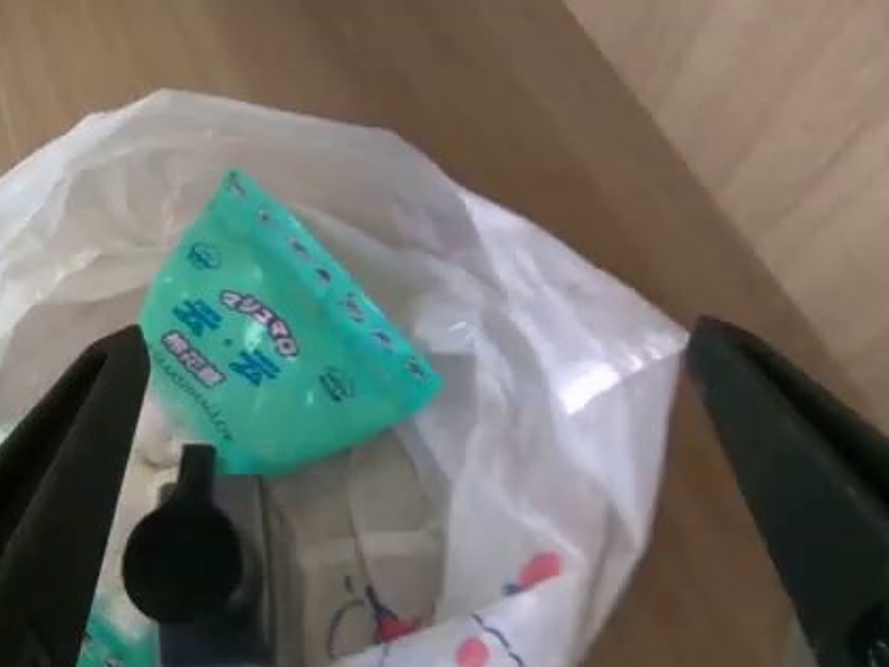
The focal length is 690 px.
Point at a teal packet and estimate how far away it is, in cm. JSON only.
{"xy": [291, 373], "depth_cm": 29.6}
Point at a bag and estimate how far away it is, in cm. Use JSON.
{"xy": [428, 498], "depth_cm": 30.2}
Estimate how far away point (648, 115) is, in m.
0.386
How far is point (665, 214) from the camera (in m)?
0.384
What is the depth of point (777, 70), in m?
0.303
